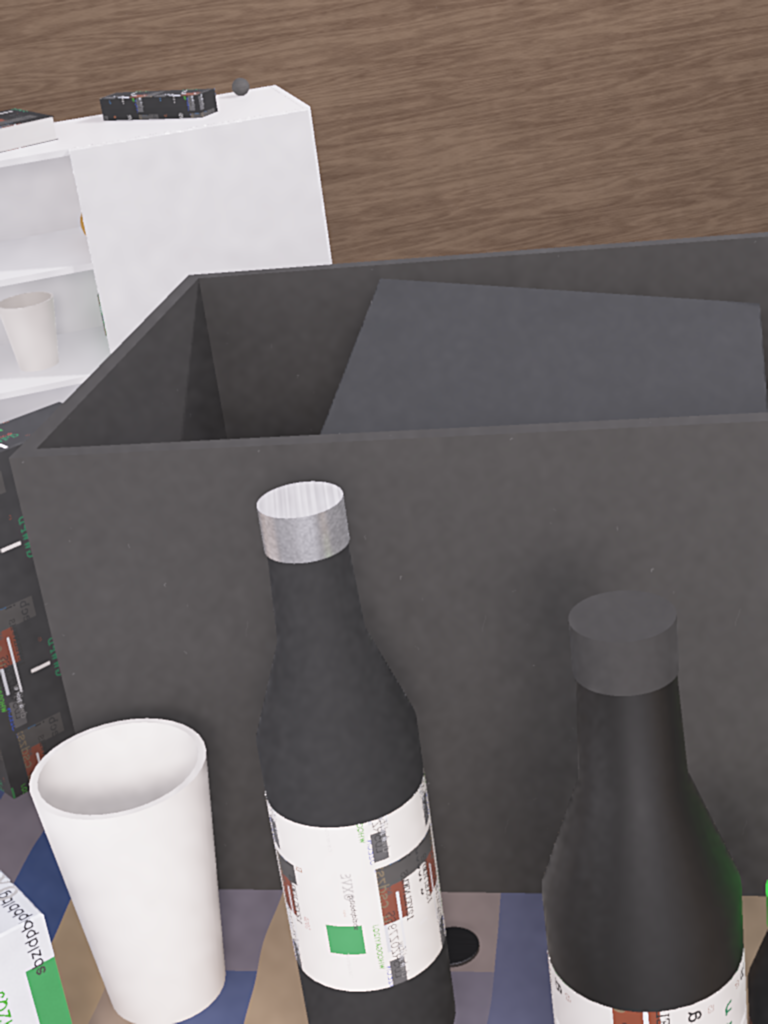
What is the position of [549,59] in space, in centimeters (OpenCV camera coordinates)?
(43.4, -118.7, 407.8)

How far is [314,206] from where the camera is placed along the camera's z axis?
7.940 ft

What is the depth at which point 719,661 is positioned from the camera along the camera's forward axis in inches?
24.54

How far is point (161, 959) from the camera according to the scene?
0.624 meters

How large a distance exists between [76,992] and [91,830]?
0.117 metres

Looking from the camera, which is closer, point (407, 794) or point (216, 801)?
point (407, 794)

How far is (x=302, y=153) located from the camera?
7.823 ft

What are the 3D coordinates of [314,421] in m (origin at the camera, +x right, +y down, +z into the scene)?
(-0.040, -0.052, 0.887)

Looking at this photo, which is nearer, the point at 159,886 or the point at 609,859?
the point at 609,859

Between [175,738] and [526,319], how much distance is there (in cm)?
27.8

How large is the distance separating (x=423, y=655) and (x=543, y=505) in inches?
3.41

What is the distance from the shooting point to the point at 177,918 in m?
0.619

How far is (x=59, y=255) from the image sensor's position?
244.7cm

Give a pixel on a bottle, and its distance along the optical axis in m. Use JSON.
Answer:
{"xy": [638, 841], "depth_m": 0.443}

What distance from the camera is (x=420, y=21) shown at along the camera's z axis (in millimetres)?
3953

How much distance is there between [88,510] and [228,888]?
0.196 metres

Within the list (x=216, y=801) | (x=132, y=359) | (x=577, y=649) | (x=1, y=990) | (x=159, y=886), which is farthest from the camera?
(x=132, y=359)

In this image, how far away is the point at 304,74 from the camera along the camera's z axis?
3.926 m
